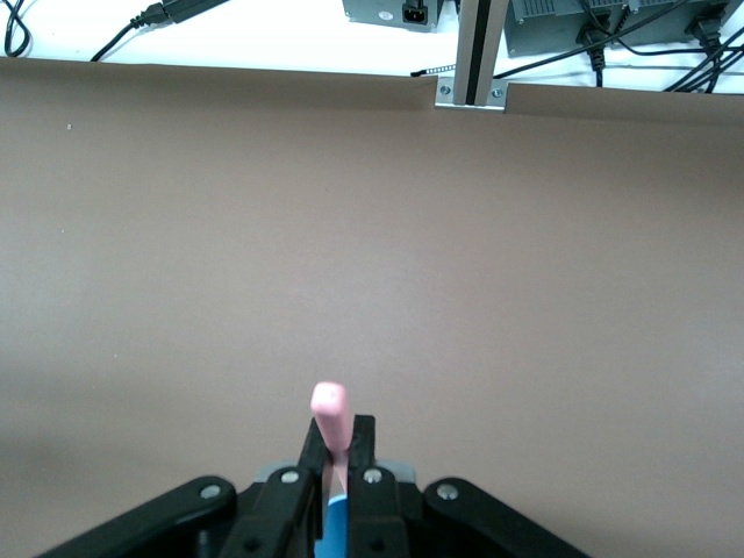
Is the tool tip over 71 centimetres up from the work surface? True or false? False
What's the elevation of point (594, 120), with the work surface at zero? Around 0.0 centimetres
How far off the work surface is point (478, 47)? Around 8.7 centimetres
